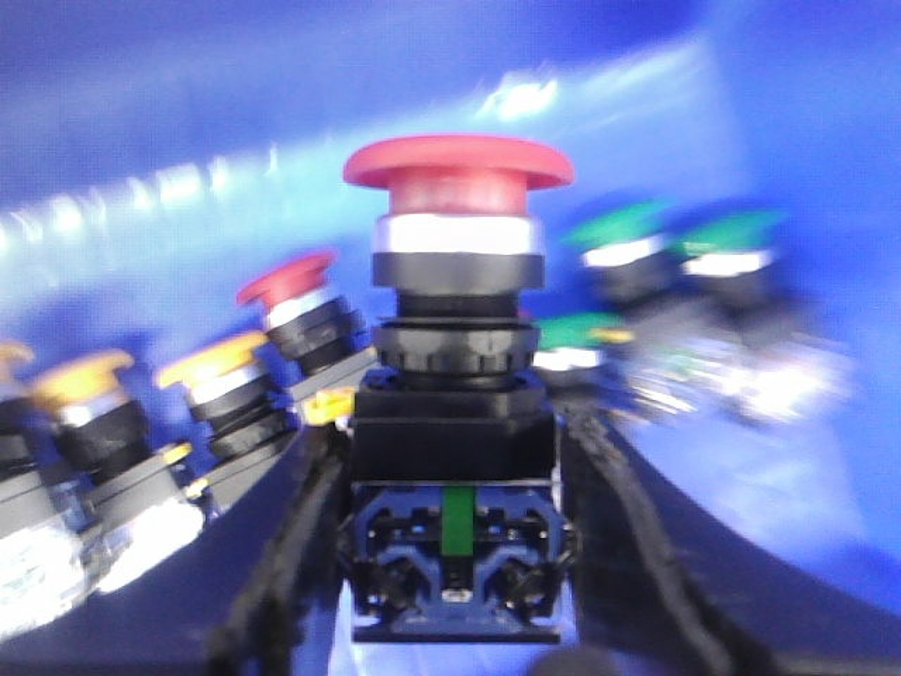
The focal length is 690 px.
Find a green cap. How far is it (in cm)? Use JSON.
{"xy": [742, 231], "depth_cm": 26.6}
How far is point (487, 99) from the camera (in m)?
0.299
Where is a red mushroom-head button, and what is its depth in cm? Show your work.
Pixel: (448, 172)
Opposite edges: (344, 172), (572, 175)
Size in pixels = √((572 - 344)² + (175 - 172)²) = 228 px
Real size ≈ 3.7 cm
Depth = focal length · real size / size in pixels = 690 · 3.7 / 228 = 11.2 cm
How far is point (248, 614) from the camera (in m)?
0.064
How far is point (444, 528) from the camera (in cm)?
10.8
